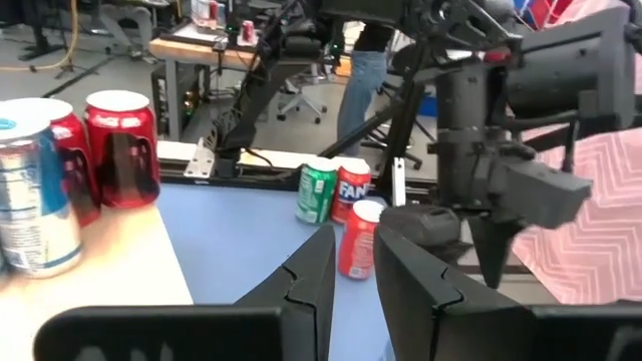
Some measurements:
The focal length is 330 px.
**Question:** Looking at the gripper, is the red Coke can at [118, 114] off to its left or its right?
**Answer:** left

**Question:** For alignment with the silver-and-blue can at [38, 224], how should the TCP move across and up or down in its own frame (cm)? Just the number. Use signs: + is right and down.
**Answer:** [-23.0, 5.8]

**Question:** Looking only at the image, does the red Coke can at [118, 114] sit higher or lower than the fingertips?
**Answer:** higher

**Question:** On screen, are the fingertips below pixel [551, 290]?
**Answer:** no

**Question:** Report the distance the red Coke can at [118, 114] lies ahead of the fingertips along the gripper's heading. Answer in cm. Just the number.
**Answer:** 21.5

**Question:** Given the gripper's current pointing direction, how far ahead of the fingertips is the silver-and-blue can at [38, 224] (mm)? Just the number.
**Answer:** 124

